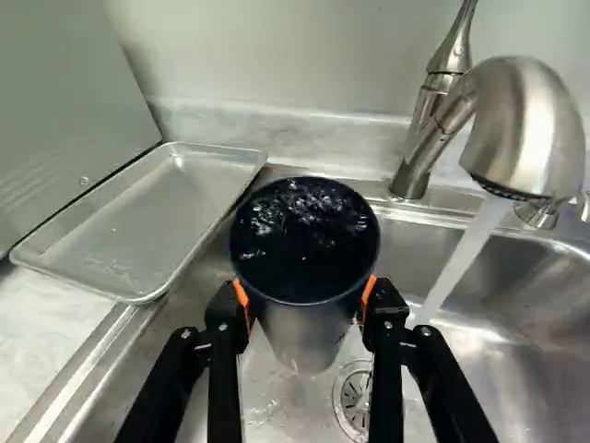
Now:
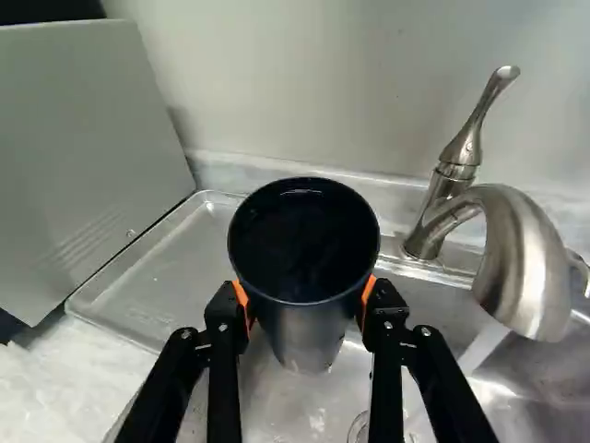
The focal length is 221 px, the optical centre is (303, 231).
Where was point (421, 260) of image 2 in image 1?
[408, 200]
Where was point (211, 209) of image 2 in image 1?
[180, 163]
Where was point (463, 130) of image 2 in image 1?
[450, 34]
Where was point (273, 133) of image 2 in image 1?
[243, 69]
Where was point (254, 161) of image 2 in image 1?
[225, 105]
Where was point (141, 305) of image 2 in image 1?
[97, 255]
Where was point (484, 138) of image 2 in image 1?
[474, 62]
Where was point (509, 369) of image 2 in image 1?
[497, 315]
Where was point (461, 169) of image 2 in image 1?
[450, 79]
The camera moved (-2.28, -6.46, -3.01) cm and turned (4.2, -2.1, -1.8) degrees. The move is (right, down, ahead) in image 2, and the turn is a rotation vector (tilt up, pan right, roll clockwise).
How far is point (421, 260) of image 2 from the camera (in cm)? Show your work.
Match in image 1: (408, 200)
Lens distortion: small
With the camera's turn undone = (408, 200) rotated by (-4.2, 2.1, 1.8) degrees = (418, 219)
Parallax in y = 219 - 260 = -41 px
Pixels from centre = 219 - 231 = -12 px
Depth = (focal length × move down - pixels from centre × move ahead) / parallax = (221 × (-6.46) - (-12) × (-3.01)) / (-41) = (-1427.66 - 36.12) / (-41) = -1463.78 / (-41) = 35.7 cm
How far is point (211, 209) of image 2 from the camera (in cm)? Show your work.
Match in image 1: (180, 163)
Lens distortion: small
With the camera's turn undone = (180, 163) rotated by (-4.2, 2.1, 1.8) degrees = (195, 178)
Parallax in y = 178 - 209 = -31 px
Pixels from centre = 178 - 231 = -53 px
Depth = (focal length × move down - pixels from centre × move ahead) / parallax = (221 × (-6.46) - (-53) × (-3.01)) / (-31) = (-1427.66 - 159.53) / (-31) = -1587.19 / (-31) = 51.2 cm
